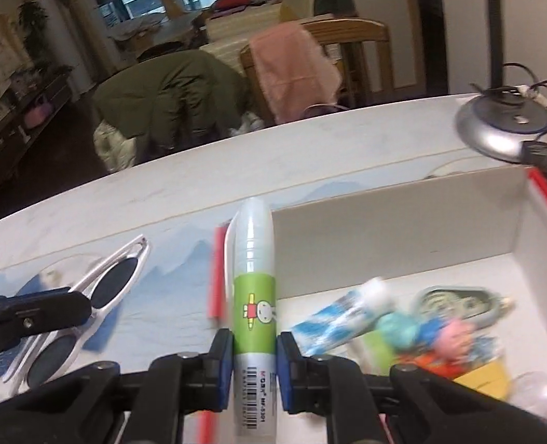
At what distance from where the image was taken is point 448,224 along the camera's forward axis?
0.320 meters

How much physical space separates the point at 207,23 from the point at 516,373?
2762mm

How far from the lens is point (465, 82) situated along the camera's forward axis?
971mm

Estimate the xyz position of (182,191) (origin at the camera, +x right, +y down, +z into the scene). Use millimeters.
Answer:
(-137, -47, 573)

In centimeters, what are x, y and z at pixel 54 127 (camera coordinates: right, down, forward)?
(-240.3, -108.8, 371.5)

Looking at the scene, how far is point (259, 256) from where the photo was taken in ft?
0.501

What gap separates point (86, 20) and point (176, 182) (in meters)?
4.726

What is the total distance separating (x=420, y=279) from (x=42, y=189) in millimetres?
3029

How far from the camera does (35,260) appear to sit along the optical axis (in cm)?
55.3

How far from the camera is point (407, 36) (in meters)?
1.919

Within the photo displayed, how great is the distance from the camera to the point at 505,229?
0.323 metres

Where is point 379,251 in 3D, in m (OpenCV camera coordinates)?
(0.095, 0.026, 0.339)

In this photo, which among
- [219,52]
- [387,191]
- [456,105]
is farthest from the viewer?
[219,52]

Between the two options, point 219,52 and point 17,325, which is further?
point 219,52

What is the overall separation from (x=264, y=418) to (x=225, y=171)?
0.488 m

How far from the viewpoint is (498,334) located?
0.287 meters

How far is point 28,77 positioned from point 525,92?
4.490 m

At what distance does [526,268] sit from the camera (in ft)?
1.028

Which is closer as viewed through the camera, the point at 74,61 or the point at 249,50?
the point at 249,50

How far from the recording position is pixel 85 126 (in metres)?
3.350

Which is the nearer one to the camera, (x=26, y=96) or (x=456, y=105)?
(x=456, y=105)

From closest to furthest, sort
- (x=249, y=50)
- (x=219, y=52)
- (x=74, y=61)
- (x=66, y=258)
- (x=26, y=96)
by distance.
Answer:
(x=66, y=258)
(x=249, y=50)
(x=219, y=52)
(x=26, y=96)
(x=74, y=61)

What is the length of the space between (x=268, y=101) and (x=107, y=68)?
163.73 inches
